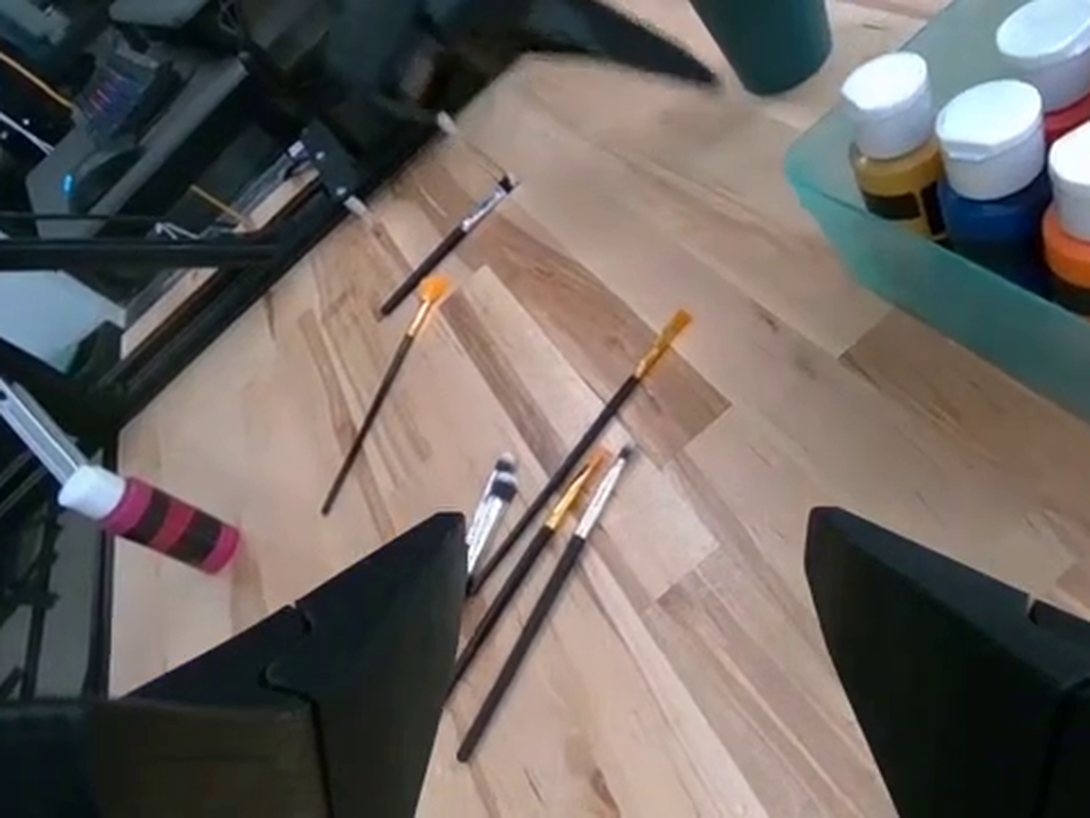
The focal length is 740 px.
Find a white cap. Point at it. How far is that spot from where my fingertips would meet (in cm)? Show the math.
Where the fingertips would meet: pixel (650, 532), depth ≈ 10.9 cm
White cap: pixel (886, 87), depth ≈ 23.6 cm
Forward = object depth − fingertip depth = 23.6 − 10.9 = 12.7 cm
Right of the fingertips ≈ 8.9 cm
Down from the fingertips ≈ -12.2 cm
Distance = √(forward² + right² + down²) = √(12.7² + 8.9² + (-12.2)²) = 19.7 cm
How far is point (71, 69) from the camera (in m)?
2.88
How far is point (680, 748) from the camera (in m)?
0.26
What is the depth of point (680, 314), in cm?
37.2
